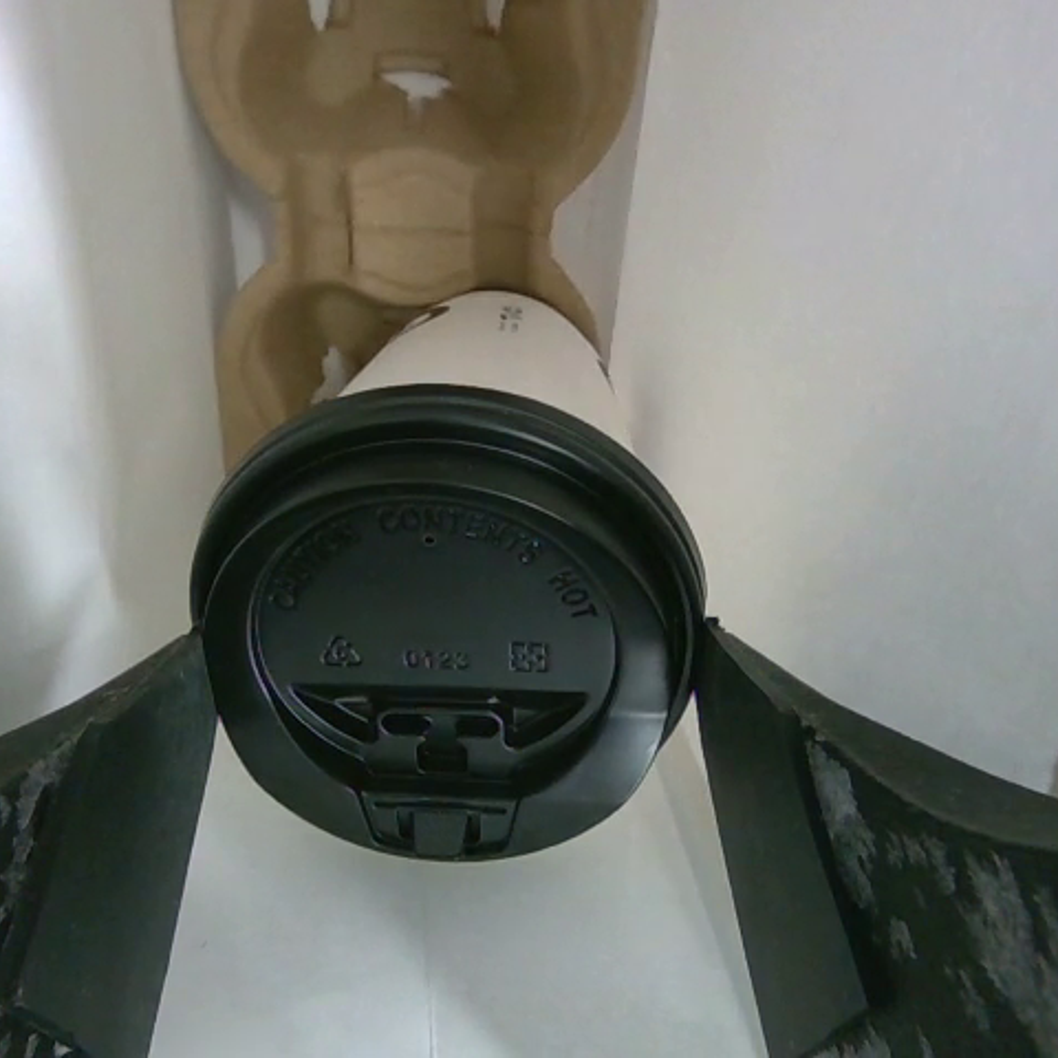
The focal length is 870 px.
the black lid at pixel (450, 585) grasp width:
8 centimetres
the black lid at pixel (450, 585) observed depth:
13 centimetres
